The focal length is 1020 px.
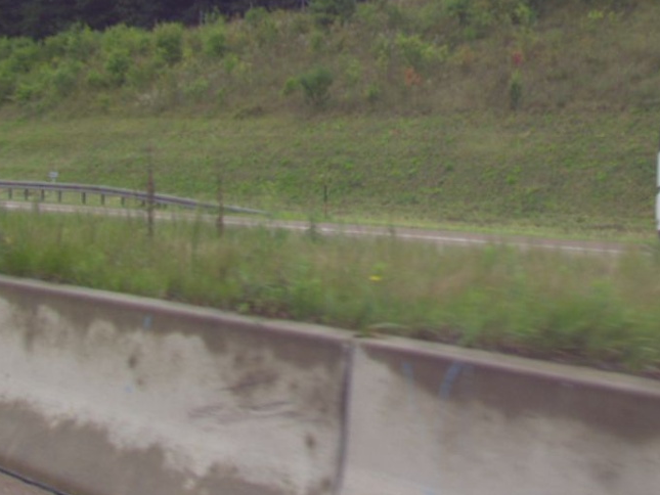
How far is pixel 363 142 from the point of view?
134 feet

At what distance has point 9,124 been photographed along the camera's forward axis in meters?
68.3

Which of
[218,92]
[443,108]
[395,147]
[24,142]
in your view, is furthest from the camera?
[24,142]

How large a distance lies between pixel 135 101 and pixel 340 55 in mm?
14600

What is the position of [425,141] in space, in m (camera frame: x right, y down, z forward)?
(3.62, -3.90, 38.49)

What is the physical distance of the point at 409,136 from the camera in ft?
130

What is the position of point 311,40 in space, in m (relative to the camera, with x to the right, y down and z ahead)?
(-1.01, -11.10, 55.61)

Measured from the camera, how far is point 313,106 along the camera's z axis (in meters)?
47.3

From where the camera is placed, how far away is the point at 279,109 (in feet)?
160

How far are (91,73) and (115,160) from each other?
979 inches

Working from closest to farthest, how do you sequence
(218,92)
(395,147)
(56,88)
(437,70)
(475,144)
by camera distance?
(475,144) → (395,147) → (437,70) → (218,92) → (56,88)

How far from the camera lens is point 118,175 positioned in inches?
1897

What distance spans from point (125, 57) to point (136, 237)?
59.7m

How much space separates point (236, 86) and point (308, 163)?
15524mm

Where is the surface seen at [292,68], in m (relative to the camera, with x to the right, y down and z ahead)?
(-2.07, -9.63, 55.85)

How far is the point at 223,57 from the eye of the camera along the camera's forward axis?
61389mm

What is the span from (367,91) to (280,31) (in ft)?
62.7

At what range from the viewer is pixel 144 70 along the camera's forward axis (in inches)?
2516

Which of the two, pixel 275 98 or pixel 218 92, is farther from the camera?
pixel 218 92

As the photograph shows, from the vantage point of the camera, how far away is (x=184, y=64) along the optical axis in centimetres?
6657

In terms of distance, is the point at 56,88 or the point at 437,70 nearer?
the point at 437,70

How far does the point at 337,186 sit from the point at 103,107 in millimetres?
27789

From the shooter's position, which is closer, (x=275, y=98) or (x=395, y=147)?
(x=395, y=147)
